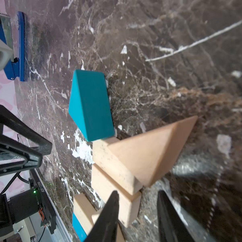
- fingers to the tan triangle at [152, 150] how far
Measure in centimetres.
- I'd put it at 4.5 cm.
